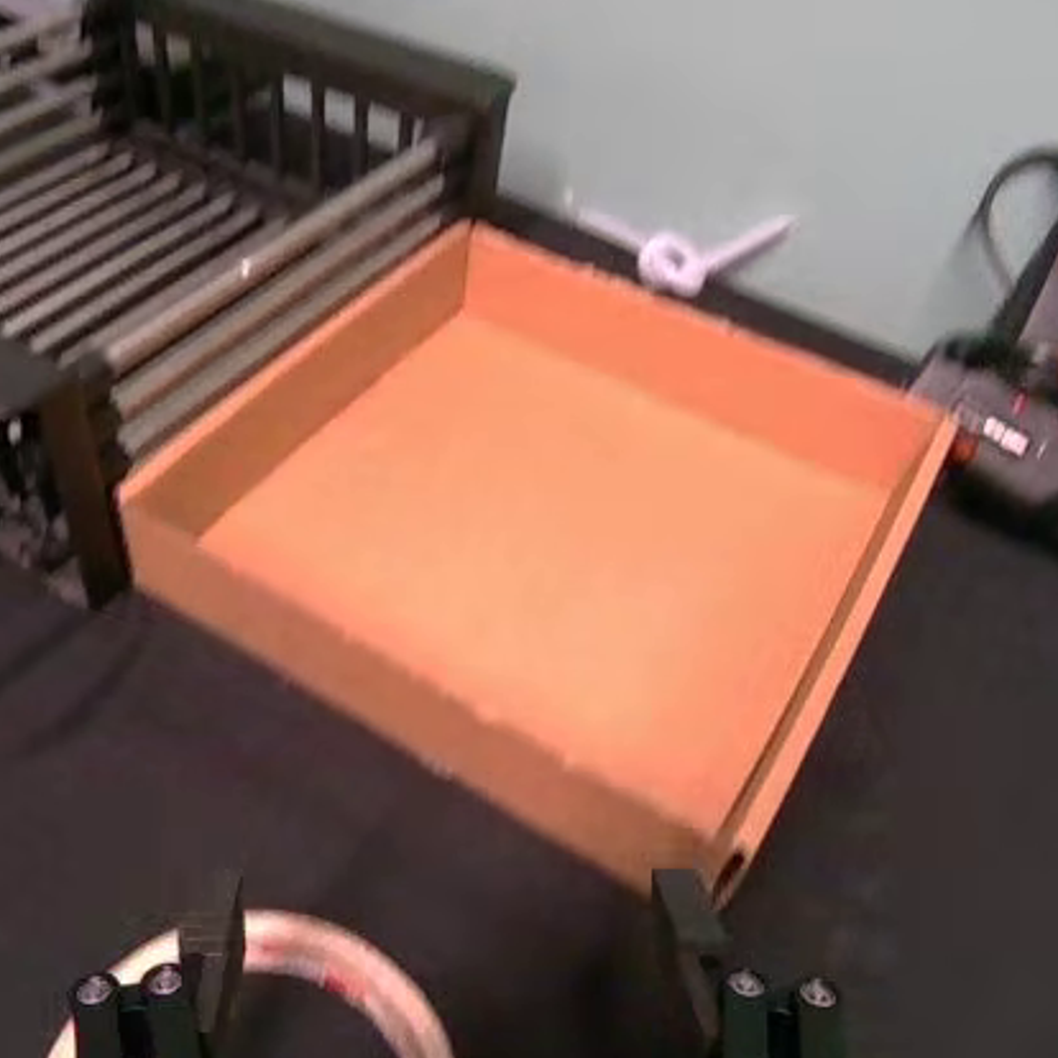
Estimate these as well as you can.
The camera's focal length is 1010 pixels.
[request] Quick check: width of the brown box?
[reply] 201 mm
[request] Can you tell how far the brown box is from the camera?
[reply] 348 mm
